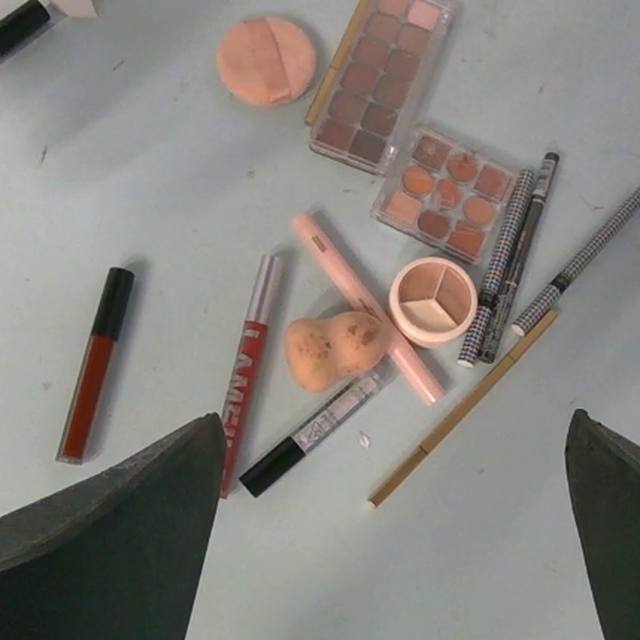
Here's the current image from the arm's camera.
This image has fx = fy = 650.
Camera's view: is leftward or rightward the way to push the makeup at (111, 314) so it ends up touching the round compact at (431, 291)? rightward
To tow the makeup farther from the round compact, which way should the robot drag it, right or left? left
